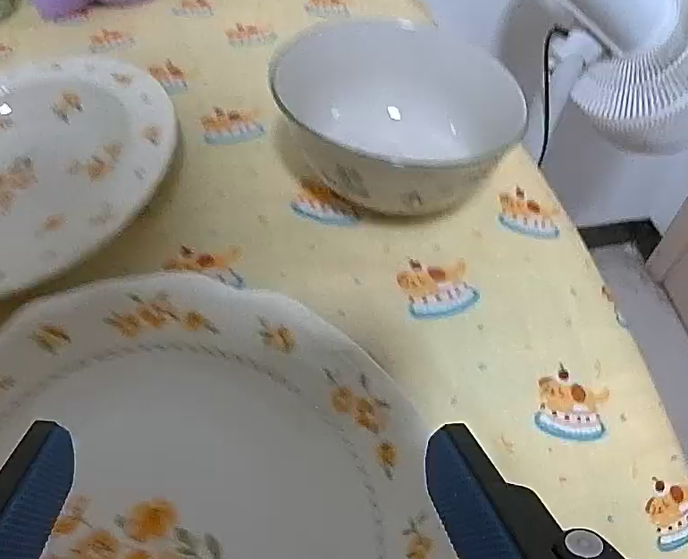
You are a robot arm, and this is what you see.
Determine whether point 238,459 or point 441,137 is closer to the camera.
Point 238,459.
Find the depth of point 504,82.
Approx. 268 millimeters.
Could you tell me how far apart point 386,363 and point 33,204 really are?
Approx. 215 millimeters.
